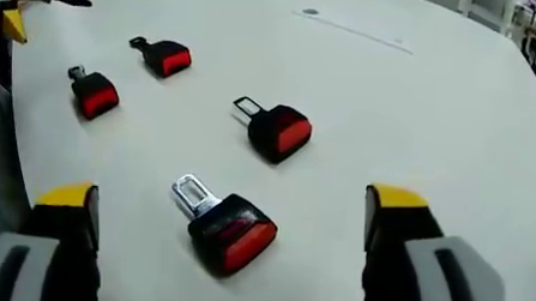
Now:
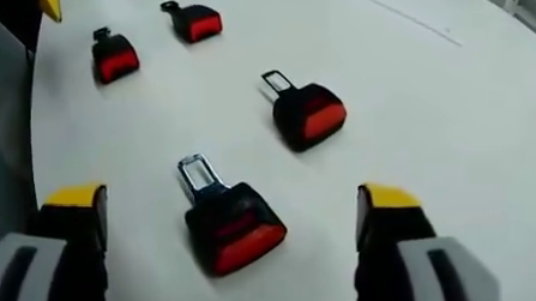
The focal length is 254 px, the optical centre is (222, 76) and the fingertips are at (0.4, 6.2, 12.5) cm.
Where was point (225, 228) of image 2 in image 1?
[225, 231]
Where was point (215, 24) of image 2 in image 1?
[185, 58]
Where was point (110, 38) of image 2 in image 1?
[88, 77]
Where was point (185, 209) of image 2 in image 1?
[185, 223]
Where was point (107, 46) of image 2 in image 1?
[86, 84]
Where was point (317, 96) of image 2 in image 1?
[285, 115]
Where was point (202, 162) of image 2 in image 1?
[193, 182]
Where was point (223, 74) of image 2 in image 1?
[198, 104]
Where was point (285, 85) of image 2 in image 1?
[256, 109]
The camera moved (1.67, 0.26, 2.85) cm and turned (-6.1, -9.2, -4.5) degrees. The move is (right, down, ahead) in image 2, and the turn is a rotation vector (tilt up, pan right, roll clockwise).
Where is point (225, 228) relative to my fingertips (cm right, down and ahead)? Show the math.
Same point in image 1: (225, 231)
Lens distortion: large, but it mostly cancels out here
Without the rotation = (225, 231) rotated by (6.1, 9.2, 4.5) degrees = (254, 199)
Disparity in x = 254 − 225 = 29 px
Pixels from centre = 254 − 222 = 32 px
Depth = (focal length × move right − pixels from centre × move ahead) / disparity = (254 × 1.67 − 32 × 2.85) / 29 = (424.18 − 91.2) / 29 = 332.98 / 29 = 11.5 cm
Right of the camera ≈ 0.2 cm
Down from the camera ≈ 7.9 cm
Offset = (right, down, depth) − fingertips = (0.2, 7.9, 11.5) − (0.4, 6.2, 12.5) = (-0.2, 1.7, -1.0) cm
Would closing now pinch that exact spot? maybe
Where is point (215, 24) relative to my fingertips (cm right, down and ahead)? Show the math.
Same point in image 1: (185, 58)
Lens distortion: small
Without the rotation = (185, 58) rotated by (6.1, 9.2, 4.5) degrees = (228, 30)
Disparity in x = 228 − 215 = 13 px
Pixels from centre = 228 − 222 = 6 px
Depth = (focal length × move right − pixels from centre × move ahead) / disparity = (254 × 1.67 − 6 × 2.85) / 13 = (424.18 − 17.1) / 13 = 407.08 / 13 = 31.3 cm
Right of the camera = (x − centre x) × depth / focal length = (215 − 222) × 31.3 / 254 = -0.9 cm
Down from the camera = (y − centre y) × depth / focal length = (24 − 76) × 31.3 / 254 = -6.4 cm
Offset = (right, down, depth) − fingertips = (-0.9, -6.4, 31.3) − (0.4, 6.2, 12.5) = (-1.3, -12.6, 18.8) cm
Would closing now pinch that exact spot? no
